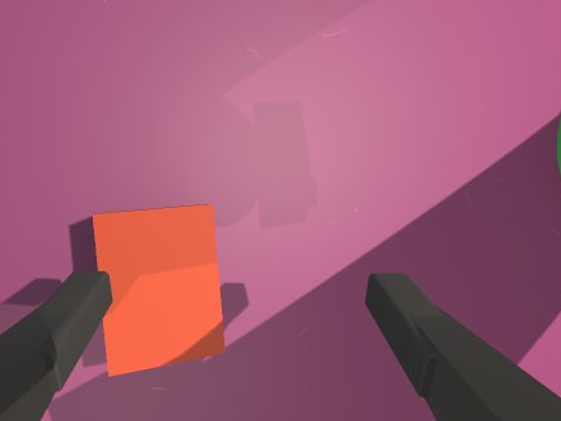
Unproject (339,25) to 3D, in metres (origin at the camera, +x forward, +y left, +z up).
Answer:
(0.172, -0.026, 0.087)

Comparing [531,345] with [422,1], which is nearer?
[422,1]

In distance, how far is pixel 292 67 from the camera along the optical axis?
16.3 cm

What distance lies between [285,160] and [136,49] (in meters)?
0.078

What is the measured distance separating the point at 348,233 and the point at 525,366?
139 mm

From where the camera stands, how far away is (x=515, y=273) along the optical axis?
219 mm

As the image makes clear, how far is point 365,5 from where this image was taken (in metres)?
0.178

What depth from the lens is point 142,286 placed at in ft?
0.377

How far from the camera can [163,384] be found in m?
0.141

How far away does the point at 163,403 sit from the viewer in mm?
141

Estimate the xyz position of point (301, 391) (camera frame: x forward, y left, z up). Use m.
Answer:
(0.167, -0.008, -0.084)

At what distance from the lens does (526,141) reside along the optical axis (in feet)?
0.725

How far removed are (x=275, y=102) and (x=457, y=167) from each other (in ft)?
0.348

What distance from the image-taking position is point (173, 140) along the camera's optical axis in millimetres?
142
